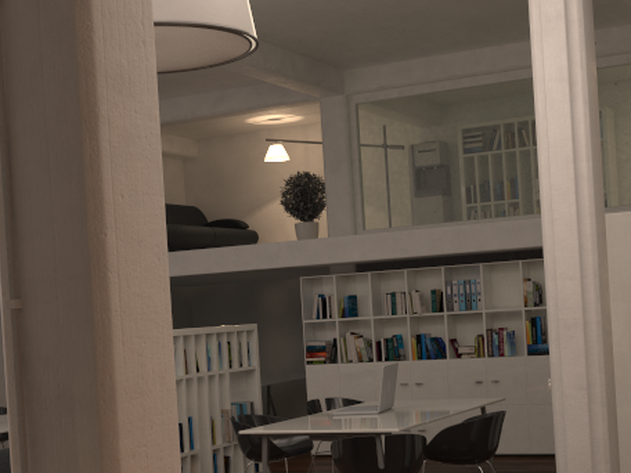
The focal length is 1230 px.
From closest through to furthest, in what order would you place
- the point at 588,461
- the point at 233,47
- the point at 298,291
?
1. the point at 233,47
2. the point at 588,461
3. the point at 298,291

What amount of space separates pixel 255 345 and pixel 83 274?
10.6m

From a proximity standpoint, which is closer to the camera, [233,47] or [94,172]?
[94,172]

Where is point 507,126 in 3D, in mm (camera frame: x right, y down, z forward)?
(2521, -1439, 16417)

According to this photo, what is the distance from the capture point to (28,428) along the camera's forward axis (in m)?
3.68

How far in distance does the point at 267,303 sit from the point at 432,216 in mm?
6046

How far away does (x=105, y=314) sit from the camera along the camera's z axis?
3602 mm

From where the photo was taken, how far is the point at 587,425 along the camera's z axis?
30.3ft

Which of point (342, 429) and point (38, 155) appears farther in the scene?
point (342, 429)

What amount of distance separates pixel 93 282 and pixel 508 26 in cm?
1234

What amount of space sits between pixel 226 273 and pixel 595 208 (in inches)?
339

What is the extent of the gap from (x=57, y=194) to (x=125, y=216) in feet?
0.70

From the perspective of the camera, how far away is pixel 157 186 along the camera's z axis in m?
3.90

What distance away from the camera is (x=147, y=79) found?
3.90 metres

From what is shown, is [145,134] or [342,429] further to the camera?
[342,429]

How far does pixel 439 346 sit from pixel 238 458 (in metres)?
3.62

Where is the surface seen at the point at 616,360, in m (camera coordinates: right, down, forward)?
(2.65, 1.10, 10.86)

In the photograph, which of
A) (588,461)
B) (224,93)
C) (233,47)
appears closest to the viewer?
(233,47)

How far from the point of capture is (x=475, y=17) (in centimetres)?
1464

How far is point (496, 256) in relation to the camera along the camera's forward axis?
16.3 m

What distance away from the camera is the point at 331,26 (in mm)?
14623

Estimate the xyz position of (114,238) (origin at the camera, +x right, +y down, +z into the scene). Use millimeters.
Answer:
(-602, 7, 3656)

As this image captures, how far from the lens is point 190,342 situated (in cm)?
1291
